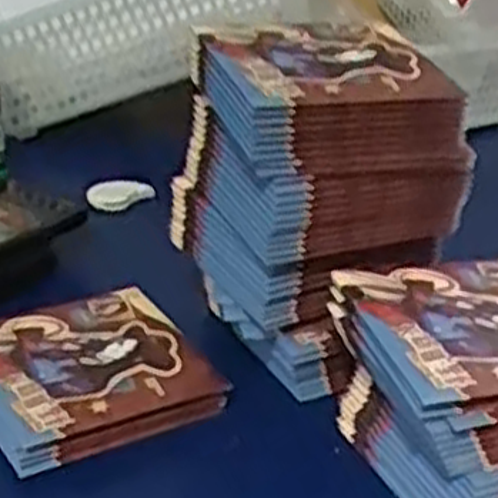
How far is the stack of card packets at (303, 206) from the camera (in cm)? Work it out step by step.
Endpoints: (322, 23), (322, 397)
Physical span ≈ 21.4 cm
Span in pixels = 397 - 23 = 374 px
Focal length ≈ 1020 px
Distance from the camera = focal length × physical span / span in pixels = 1020 × 21.4 / 374 = 58.4 cm
